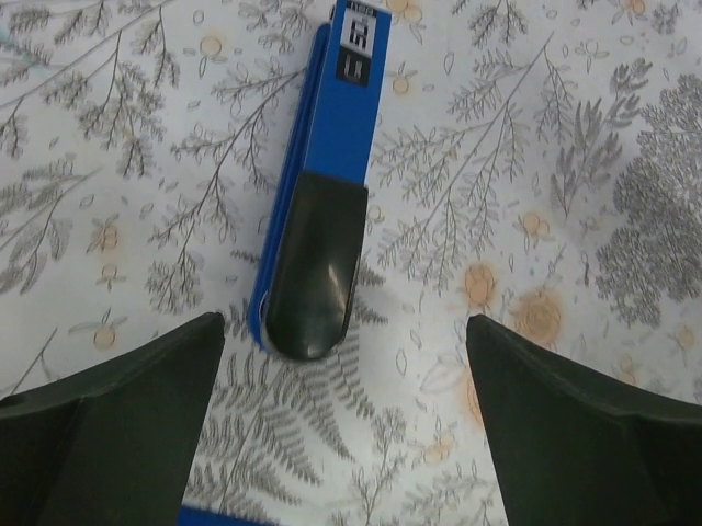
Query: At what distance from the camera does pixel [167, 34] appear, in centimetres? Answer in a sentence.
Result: Pixel [167, 34] sits 18.5 centimetres from the camera.
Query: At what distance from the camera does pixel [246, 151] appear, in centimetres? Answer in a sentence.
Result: Pixel [246, 151] sits 19.1 centimetres from the camera.
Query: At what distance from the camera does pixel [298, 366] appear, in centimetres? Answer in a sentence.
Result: Pixel [298, 366] sits 19.5 centimetres from the camera.
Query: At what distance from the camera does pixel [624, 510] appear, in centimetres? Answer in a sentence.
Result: Pixel [624, 510] sits 6.8 centimetres from the camera.
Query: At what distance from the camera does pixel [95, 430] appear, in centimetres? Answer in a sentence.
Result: Pixel [95, 430] sits 7.6 centimetres from the camera.
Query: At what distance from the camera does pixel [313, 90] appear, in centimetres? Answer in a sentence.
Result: Pixel [313, 90] sits 18.8 centimetres from the camera.
